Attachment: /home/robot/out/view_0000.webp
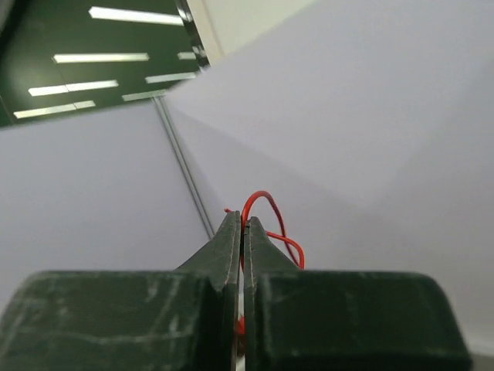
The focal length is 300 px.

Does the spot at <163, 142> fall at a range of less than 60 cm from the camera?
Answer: nope
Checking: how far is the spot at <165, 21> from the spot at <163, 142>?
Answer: 264.2 cm
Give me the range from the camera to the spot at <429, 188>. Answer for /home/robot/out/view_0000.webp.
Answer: 70.0 cm
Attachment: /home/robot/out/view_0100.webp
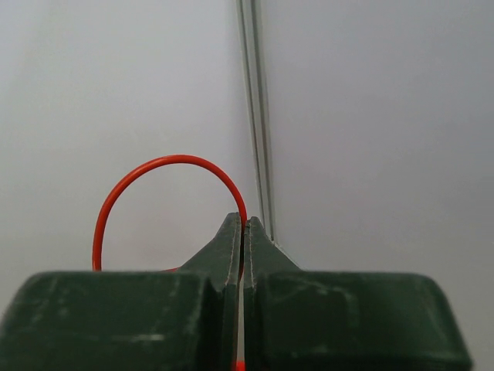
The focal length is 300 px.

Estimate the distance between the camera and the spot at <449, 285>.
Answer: 41.1 cm
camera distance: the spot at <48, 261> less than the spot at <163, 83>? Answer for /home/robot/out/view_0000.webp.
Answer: yep
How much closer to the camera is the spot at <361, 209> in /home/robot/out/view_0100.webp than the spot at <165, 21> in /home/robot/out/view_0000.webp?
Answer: 265.8 cm
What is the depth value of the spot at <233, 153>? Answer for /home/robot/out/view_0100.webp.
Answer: 68.2 cm
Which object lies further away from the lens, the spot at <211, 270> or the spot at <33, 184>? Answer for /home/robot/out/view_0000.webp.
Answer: the spot at <33, 184>
